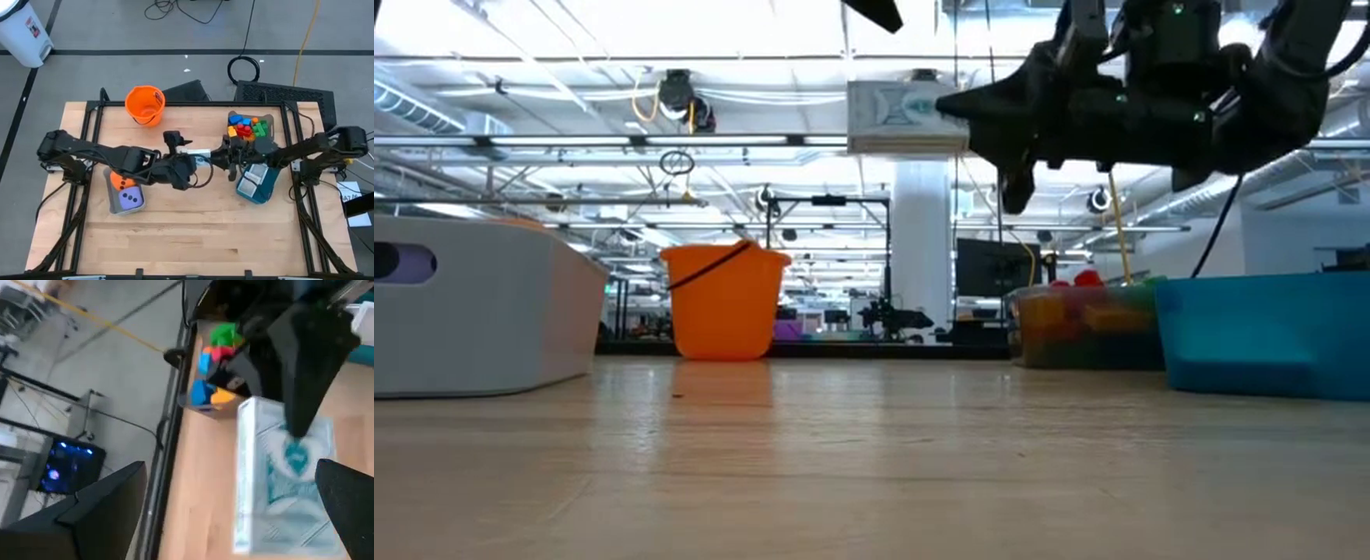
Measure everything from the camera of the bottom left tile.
What's the depth to the spot at pixel x=12, y=492?
A: 2.20 metres
B: 1.03 metres
A: 2.20 metres
The spot at pixel x=126, y=345 nearer to the lens than the box at x=284, y=476?
A: Yes
B: No
B: No
what is distance between the spot at pixel x=303, y=360 and the box at x=284, y=476
A: 0.08 metres
B: 0.23 metres
C: 0.13 metres
A: 0.08 metres
Next, the distance between the spot at pixel x=262, y=444 and the spot at pixel x=96, y=379.
A: 1.91 metres
B: 3.41 metres
B: 3.41 metres
